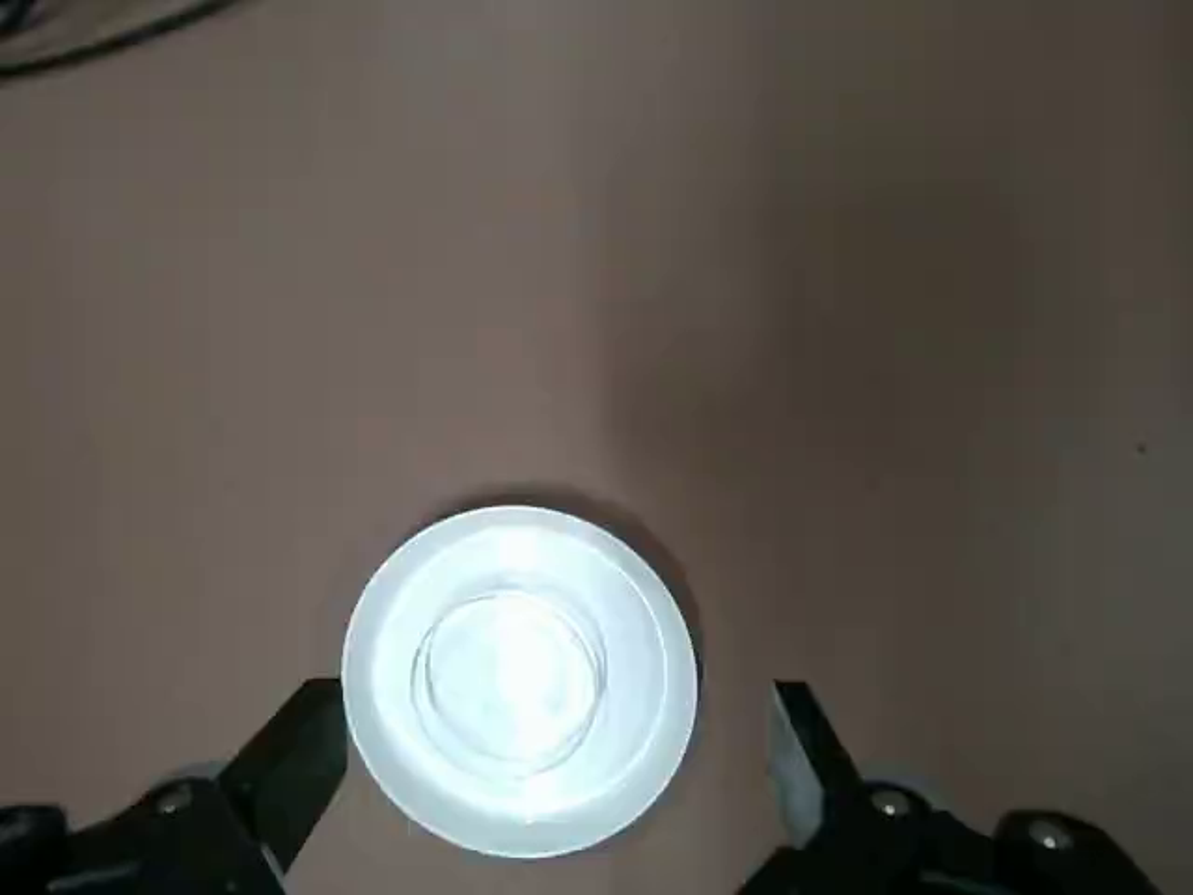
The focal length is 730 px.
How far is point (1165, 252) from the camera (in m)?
0.36
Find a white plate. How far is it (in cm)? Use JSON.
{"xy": [519, 660], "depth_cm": 38.9}
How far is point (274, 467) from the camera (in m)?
0.40
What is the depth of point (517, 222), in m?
0.38
